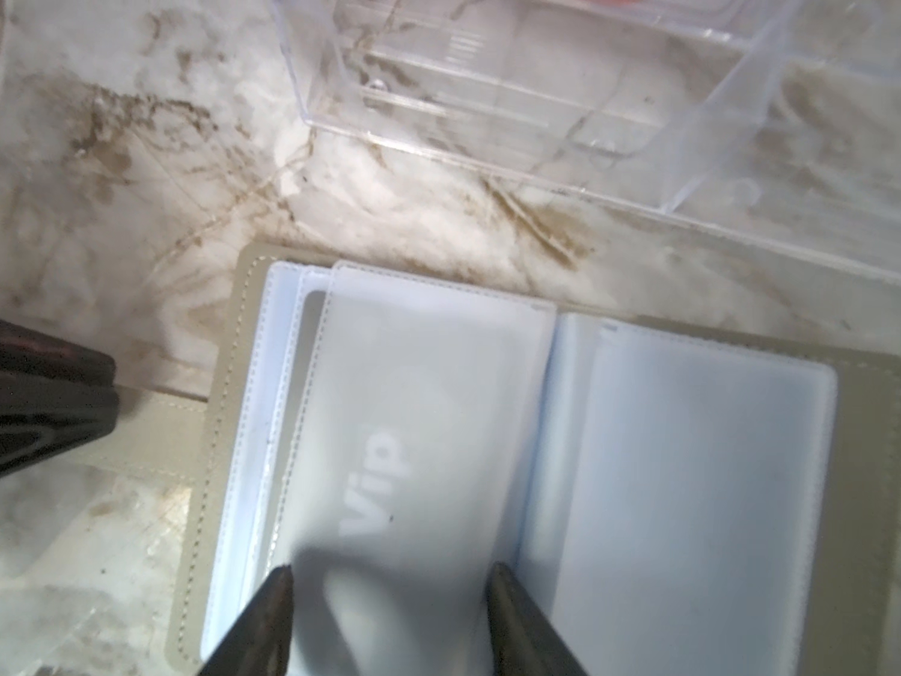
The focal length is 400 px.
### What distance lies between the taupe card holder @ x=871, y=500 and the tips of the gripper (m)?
0.12m

